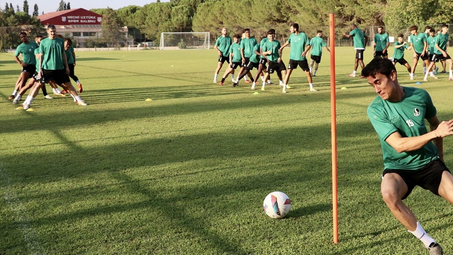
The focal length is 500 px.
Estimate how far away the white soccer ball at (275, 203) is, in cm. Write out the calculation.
Opposite edges: (263, 204), (291, 204)
True span: about 27.4 cm
Span in pixels = 291 - 263 = 28 px
Distance = focal length * true span / span in pixels = 500 * 27.4 / 28 = 489.3 cm
